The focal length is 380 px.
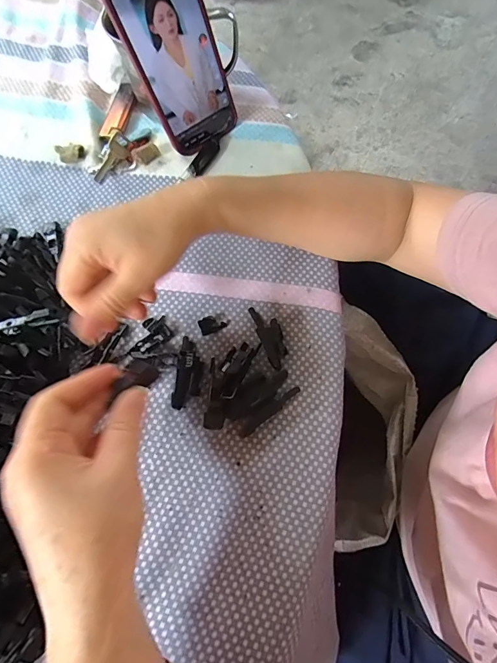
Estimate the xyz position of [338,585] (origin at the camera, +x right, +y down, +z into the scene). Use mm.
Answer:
(112, 298, 467)

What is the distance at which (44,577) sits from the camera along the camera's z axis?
0.625ft

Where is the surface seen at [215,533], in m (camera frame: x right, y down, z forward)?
(-0.020, 0.138, 0.280)

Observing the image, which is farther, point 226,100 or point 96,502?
point 226,100

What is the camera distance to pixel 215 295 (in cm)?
33.7

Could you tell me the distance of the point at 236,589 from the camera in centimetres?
27.0

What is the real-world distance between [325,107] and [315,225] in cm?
147.0

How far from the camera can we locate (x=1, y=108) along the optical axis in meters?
0.441

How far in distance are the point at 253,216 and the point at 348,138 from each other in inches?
53.99

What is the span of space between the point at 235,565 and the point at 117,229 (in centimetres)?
23.3

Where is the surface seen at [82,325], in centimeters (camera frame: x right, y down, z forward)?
(-9.7, -0.5, 24.2)

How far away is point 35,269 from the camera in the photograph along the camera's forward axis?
343 millimetres

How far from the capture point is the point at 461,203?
284 mm

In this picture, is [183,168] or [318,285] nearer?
[318,285]

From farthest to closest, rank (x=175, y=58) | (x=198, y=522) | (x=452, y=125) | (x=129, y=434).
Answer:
(x=452, y=125) > (x=175, y=58) > (x=198, y=522) > (x=129, y=434)

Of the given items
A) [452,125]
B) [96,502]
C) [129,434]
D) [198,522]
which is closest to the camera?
[96,502]

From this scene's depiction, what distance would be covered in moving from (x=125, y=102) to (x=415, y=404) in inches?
19.70

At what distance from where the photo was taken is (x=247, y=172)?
37.9cm

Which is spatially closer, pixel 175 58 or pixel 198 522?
pixel 198 522

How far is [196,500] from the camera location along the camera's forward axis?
0.290 metres

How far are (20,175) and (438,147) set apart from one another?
1433 mm

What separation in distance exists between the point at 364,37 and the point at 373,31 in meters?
0.088

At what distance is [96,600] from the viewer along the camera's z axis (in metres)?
0.186
